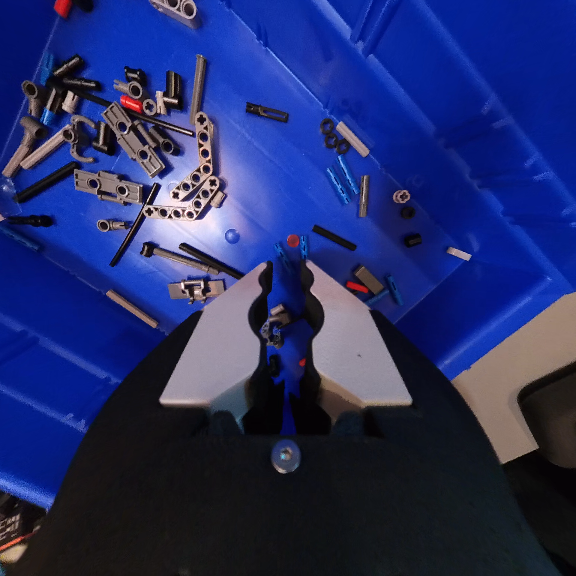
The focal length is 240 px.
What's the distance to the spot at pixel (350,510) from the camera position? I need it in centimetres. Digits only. 4.2
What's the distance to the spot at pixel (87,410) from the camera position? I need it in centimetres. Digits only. 11.8
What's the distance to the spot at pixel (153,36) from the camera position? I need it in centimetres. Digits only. 12.5
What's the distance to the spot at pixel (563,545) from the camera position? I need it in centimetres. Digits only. 37.9
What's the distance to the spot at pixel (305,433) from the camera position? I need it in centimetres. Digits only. 12.8
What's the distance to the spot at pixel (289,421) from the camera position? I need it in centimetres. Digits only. 13.3
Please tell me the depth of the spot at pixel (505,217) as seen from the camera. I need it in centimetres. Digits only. 10.8
